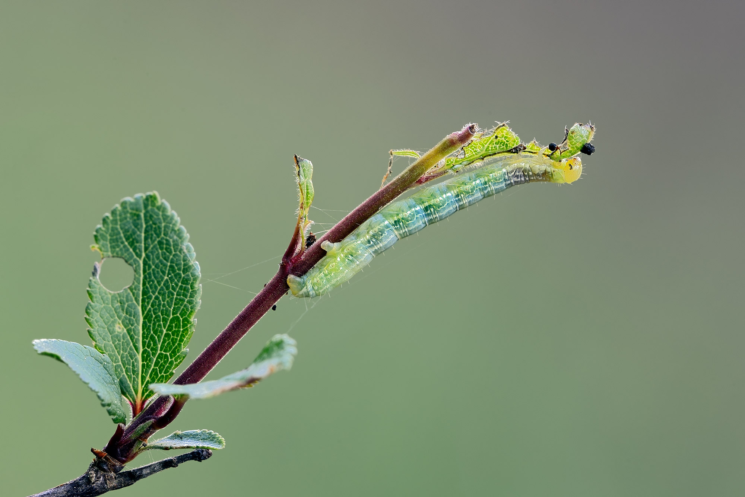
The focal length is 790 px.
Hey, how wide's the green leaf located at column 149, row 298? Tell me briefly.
Roughly 0.3 in.
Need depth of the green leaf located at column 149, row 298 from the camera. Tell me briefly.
About 2.4 in from the camera.
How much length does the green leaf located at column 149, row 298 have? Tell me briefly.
My estimate is 0.7 in.
